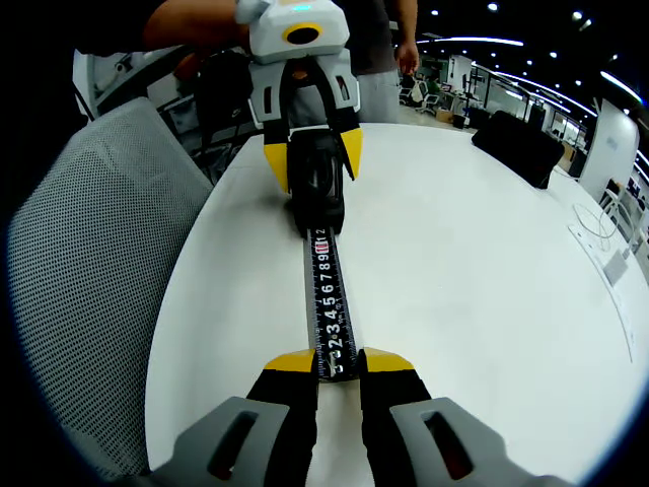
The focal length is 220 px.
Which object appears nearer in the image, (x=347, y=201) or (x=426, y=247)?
(x=426, y=247)

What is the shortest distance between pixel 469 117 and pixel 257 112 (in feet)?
16.191

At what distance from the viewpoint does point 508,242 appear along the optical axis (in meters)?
0.185

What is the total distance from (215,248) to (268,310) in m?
0.097

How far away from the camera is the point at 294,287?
162 mm

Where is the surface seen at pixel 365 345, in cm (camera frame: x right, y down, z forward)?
(2.1, 6.2, 12.9)

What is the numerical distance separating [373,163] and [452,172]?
0.132 meters

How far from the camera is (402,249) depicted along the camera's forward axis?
186mm

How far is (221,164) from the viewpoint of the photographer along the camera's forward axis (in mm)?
1177

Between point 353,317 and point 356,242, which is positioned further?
point 356,242

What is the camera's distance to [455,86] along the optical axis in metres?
3.257

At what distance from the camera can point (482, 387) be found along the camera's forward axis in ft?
0.317

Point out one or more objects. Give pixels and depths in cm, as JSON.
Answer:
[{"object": "case", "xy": [315, 183], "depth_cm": 16.3}, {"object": "blade", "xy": [325, 305], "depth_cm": 13.7}]

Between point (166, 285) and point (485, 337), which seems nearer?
point (485, 337)

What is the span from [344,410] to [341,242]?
136 mm

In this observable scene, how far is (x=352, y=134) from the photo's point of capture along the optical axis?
0.172 m

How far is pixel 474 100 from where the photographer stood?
318.5 cm

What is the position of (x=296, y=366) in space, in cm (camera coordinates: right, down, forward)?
(-1.5, 5.0, 8.2)
